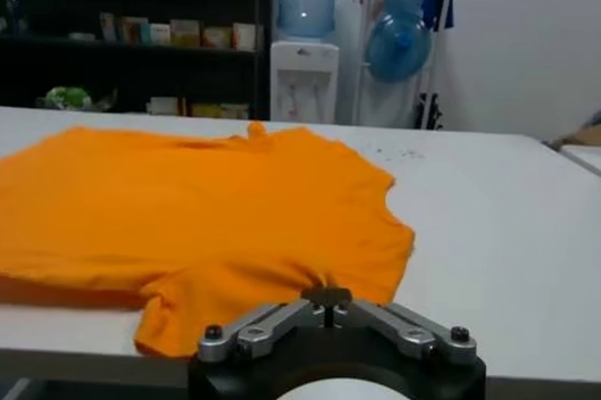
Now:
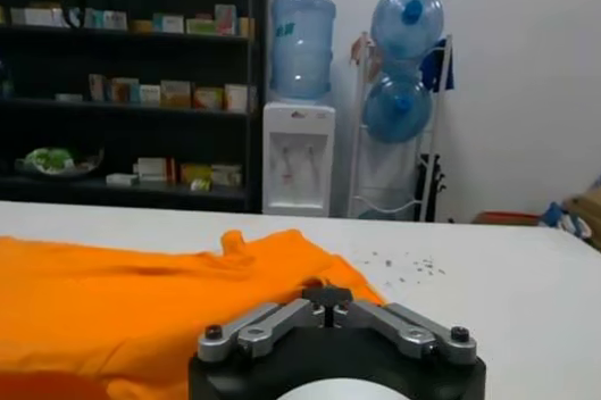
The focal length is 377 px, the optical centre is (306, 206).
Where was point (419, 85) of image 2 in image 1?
[420, 24]
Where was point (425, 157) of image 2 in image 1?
[423, 96]
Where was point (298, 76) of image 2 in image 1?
[304, 14]
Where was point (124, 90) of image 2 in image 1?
[135, 29]
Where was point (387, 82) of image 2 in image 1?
[389, 20]
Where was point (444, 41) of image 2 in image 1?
out of view
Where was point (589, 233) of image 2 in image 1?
hidden
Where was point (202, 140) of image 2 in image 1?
[211, 80]
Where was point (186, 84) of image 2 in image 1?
[195, 23]
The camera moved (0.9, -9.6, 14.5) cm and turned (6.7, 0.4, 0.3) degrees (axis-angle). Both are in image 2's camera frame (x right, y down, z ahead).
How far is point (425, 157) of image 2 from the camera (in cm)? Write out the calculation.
Same point in image 1: (423, 96)
Lens distortion: small
With the camera's turn undone = (423, 96) rotated by (-6.7, -0.4, -0.3) degrees = (417, 142)
Shift in y = 142 - 157 = -15 px
Pixels from centre = 142 - 206 = -64 px
Depth = (focal length × move down - pixels from centre × move ahead) / shift = (377 × (-9.6) - (-64) × 14.5) / (-15) = (-3619.2 - (-928)) / (-15) = -2691.2 / (-15) = 179.4 cm
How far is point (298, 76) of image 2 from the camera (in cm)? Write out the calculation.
Same point in image 1: (304, 14)
Lens distortion: small
With the camera's turn undone = (304, 14) rotated by (-6.7, -0.4, -0.3) degrees = (301, 67)
Shift in y = 67 - 76 = -9 px, too small to triangulate
Depth ≈ 155.7 cm
